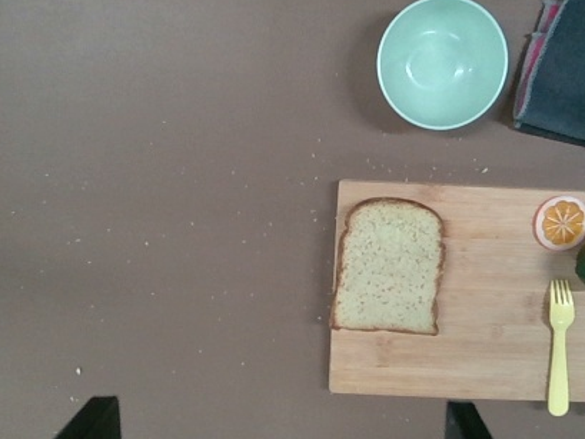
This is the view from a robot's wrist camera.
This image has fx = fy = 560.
**Question:** Can you tell how far the point at 263,137 is from the camera? A rough figure will do. Answer in a sentence.
**Answer:** The distance between the lens and the point at 263,137 is 573 mm.

**Question:** depth from camera for the point at 192,333
A rough figure will do. Answer in a sentence.
**Answer:** In camera coordinates, the point at 192,333 has a depth of 624 mm.

**Question:** Compute the depth of the point at 22,136 in camera coordinates. A rough figure will do. Answer in a sentence.
**Answer:** The point at 22,136 sits 590 mm from the camera.

**Question:** Between the point at 306,268 and the point at 372,316, what's the distance? A rough figure will do. Answer in a sentence.
**Answer:** Between the point at 306,268 and the point at 372,316, the distance is 87 mm.

**Question:** What distance separates the point at 372,316 from the camera? A rough figure will do. Answer in a sentence.
**Answer:** The distance from the camera to the point at 372,316 comes out to 590 mm.

**Question:** From the camera, how far is the point at 123,136? A rough figure will do. Answer in a sentence.
**Answer:** The point at 123,136 appears at a camera distance of 582 mm.

**Question:** Looking at this photo, what's the depth of the point at 42,165? A rough figure will do. Answer in a sentence.
**Answer:** The camera sees the point at 42,165 at a depth of 595 mm.

**Question:** What's the distance to the point at 306,268 from the camera position? A rough figure will do. Answer in a sentence.
**Answer:** Along the camera's viewing axis, the point at 306,268 is 599 mm out.

